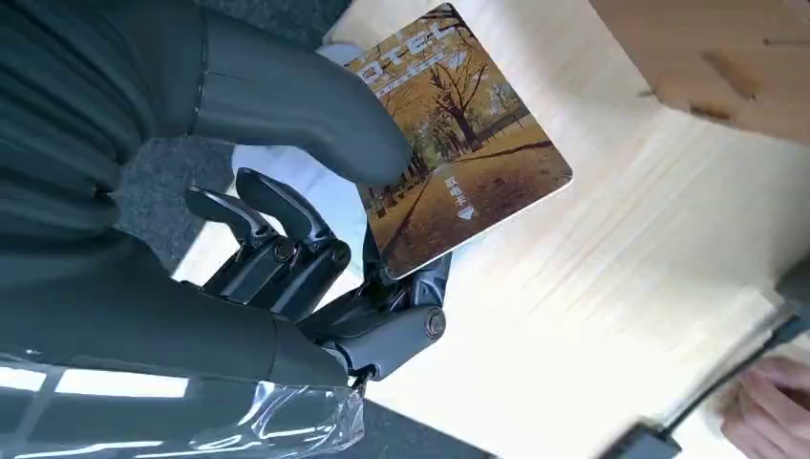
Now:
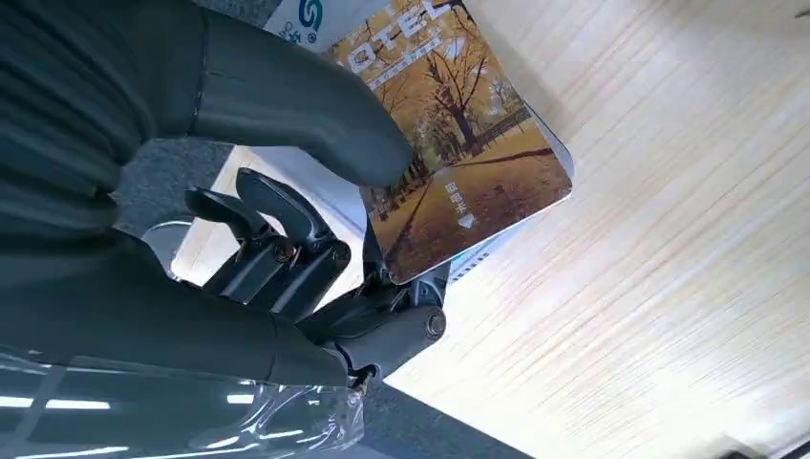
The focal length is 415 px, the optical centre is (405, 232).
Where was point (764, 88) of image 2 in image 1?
[626, 141]
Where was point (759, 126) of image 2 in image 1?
[626, 167]
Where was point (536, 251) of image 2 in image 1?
[478, 267]
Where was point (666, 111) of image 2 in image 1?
[564, 157]
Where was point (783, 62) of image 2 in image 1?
[634, 125]
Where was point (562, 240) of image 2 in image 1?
[497, 256]
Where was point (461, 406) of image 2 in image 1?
[422, 409]
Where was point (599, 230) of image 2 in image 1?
[524, 247]
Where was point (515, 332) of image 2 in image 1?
[465, 336]
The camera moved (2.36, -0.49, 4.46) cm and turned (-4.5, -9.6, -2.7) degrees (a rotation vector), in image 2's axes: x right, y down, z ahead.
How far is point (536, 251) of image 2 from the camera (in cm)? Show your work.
Match in image 1: (478, 267)
Lens distortion: small
Corrected for the turn = (478, 267) rotated by (4.5, 9.6, 2.7) degrees = (551, 240)
Shift in x = 551 − 536 = 15 px
Pixels from centre = 551 − 405 = 146 px
Depth = (focal length × move right − pixels from centre × move ahead) ÷ shift = (415 × 2.36 − 146 × 4.46) ÷ 15 = (979.4 − 651.16) ÷ 15 = 328.24 ÷ 15 = 21.9 cm
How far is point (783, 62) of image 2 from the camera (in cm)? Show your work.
Match in image 1: (634, 125)
Lens distortion: small
Corrected for the turn = (634, 125) rotated by (4.5, 9.6, 2.7) degrees = (749, 88)
Shift in x = 749 − 783 = -34 px
Pixels from centre = 749 − 405 = 344 px
Depth = (focal length × move right − pixels from centre × move ahead) ÷ shift = (415 × 2.36 − 344 × 4.46) ÷ (-34) = (979.4 − 1534.24) ÷ (-34) = -554.84 ÷ (-34) = 16.3 cm
